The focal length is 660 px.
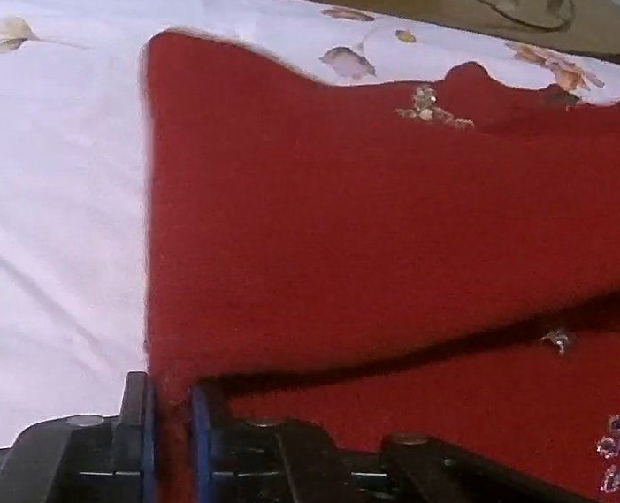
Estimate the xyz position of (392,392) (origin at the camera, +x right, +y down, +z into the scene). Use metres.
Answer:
(0.022, 0.035, 0.162)

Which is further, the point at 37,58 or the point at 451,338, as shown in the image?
the point at 37,58

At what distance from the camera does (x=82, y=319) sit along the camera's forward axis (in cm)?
17.1

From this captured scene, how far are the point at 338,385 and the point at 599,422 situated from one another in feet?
0.26

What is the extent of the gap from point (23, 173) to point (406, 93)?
177 mm

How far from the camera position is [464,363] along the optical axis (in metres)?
0.17

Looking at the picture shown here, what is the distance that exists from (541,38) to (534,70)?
43.1 cm

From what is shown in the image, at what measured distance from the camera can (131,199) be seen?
212mm

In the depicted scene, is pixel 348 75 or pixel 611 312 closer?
pixel 611 312

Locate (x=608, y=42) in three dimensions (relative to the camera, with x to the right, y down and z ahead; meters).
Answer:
(0.435, -0.284, 0.825)

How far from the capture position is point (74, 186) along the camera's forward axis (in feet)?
0.69

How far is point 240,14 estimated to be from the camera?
344 mm

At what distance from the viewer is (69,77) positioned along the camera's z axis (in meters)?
0.26

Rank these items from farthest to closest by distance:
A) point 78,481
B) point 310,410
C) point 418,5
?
point 418,5
point 310,410
point 78,481

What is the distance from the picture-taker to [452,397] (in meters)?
0.17

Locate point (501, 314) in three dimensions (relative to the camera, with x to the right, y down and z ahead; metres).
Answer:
(0.053, 0.017, 0.175)

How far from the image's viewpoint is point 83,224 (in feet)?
0.65

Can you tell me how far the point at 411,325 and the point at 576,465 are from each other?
0.06 m

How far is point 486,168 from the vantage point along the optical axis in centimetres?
21.2

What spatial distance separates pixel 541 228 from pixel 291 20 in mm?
211

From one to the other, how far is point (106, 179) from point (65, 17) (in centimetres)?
14.0

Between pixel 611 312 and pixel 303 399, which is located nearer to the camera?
pixel 303 399

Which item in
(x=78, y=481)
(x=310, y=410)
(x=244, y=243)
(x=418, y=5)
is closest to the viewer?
(x=78, y=481)
